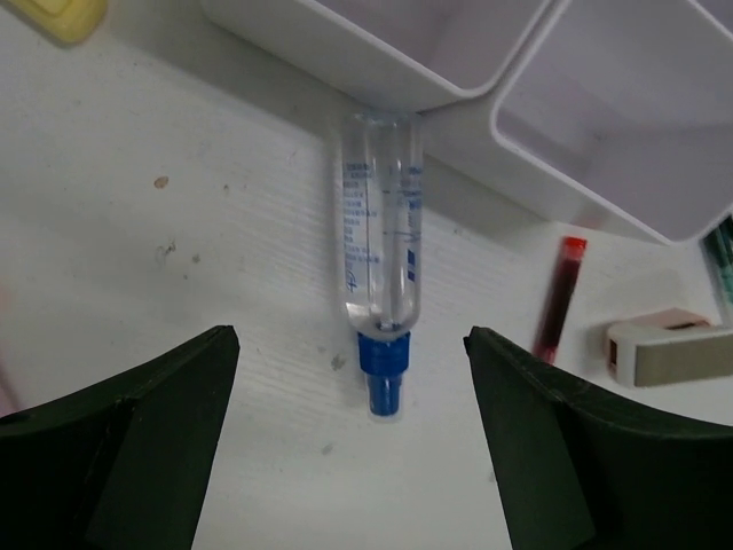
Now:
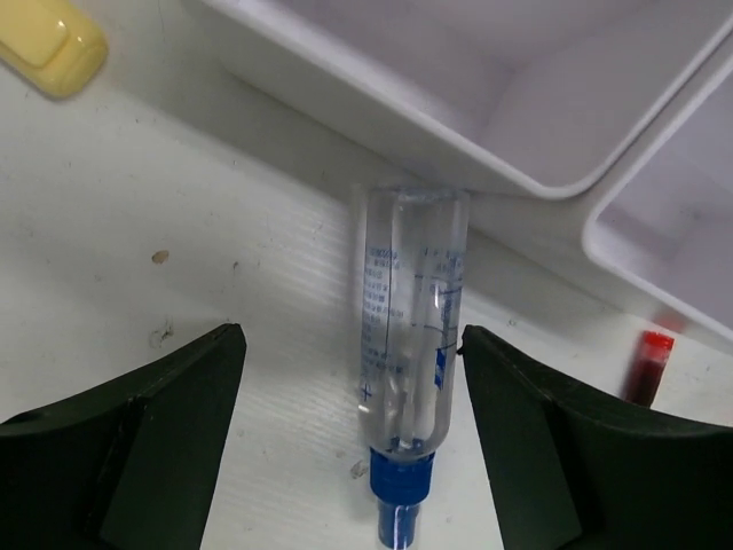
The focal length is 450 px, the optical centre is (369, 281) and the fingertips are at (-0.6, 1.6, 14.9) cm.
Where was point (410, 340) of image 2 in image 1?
[384, 245]
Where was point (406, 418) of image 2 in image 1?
[385, 306]
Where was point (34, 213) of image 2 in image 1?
[50, 148]
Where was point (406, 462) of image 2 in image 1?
[388, 341]
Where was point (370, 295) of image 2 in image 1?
[349, 203]
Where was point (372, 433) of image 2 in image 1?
[359, 320]
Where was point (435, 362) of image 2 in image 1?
[407, 261]
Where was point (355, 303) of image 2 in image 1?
[334, 218]
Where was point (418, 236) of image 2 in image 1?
[383, 157]
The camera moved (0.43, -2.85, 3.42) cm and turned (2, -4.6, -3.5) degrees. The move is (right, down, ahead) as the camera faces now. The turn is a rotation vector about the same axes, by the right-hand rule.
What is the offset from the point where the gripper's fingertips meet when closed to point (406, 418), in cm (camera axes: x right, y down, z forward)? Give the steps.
Same point in image 1: (385, 306)
Lens distortion: small
Without the rotation = (385, 306) rotated by (-2, 4.6, 3.5) degrees = (419, 324)
Disparity in y = 324 − 418 = -94 px
Pixels from centre = 324 − 281 = 43 px
Depth = (focal length × move down − pixels from centre × move ahead) ÷ disparity = (450 × (-2.85) − 43 × 3.42) ÷ (-94) = (-1282.5 − 147.06) ÷ (-94) = -1429.56 ÷ (-94) = 15.2 cm
Right of the camera = (x − centre x) × depth ÷ focal length = (406 − 369) × 15.2 ÷ 450 = 1.2 cm
Down from the camera = (y − centre y) × depth ÷ focal length = (418 − 281) × 15.2 ÷ 450 = 4.6 cm
Offset = (right, down, depth) − fingertips = (1.2, 4.6, 15.2) − (-0.6, 1.6, 14.9) = (1.8, 3.0, 0.3) cm
Between the fingers? no
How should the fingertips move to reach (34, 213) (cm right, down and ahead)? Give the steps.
Same point in image 1: (50, 148)
Lens distortion: small
Without the rotation = (50, 148) rotated by (-2, 4.6, 3.5) degrees = (112, 154)
Disparity in x = 112 − 34 = 78 px
Pixels from centre = 112 − 369 = -257 px
Depth = (focal length × move right − pixels from centre × move ahead) ÷ disparity = (450 × 0.43 − (-257) × 3.42) ÷ 78 = (193.5 − (-878.94)) ÷ 78 = 1072.44 ÷ 78 = 13.7 cm
Right of the camera ≈ -10.4 cm
Down from the camera ≈ -2.1 cm
Offset = (right, down, depth) − fingertips = (-10.4, -2.1, 13.7) − (-0.6, 1.6, 14.9) = (-9.8, -3.7, -1.2) cm
Between the fingers? no
